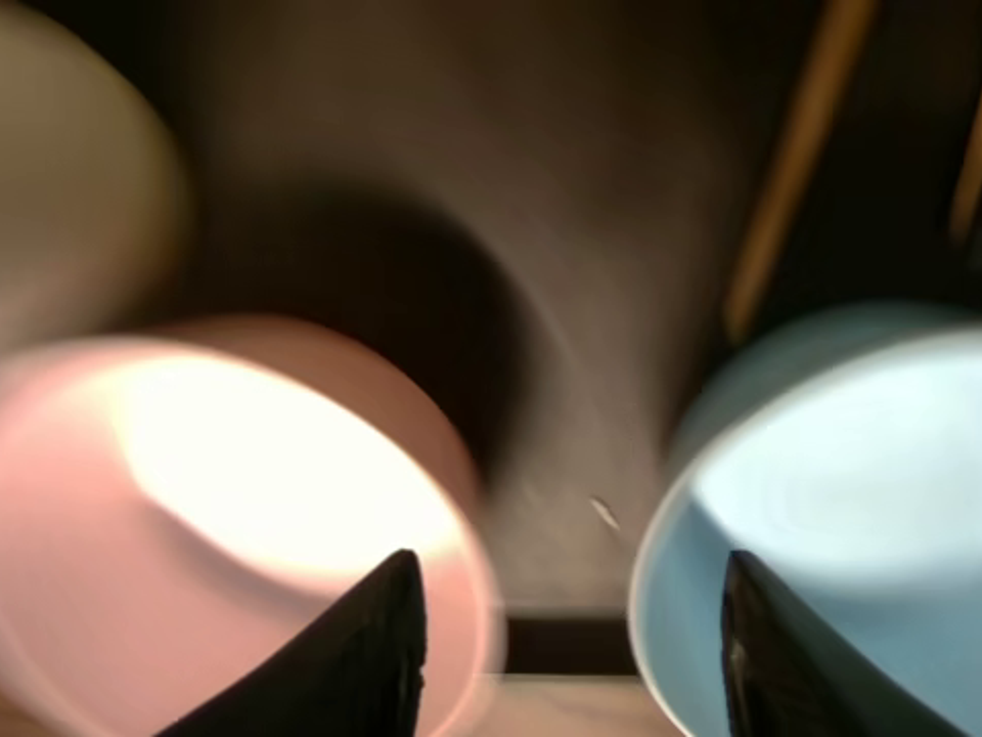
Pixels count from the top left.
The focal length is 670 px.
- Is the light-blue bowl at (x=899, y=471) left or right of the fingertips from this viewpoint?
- right
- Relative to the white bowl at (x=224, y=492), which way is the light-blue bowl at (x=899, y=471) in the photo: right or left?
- right
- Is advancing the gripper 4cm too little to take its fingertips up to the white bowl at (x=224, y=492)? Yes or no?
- yes
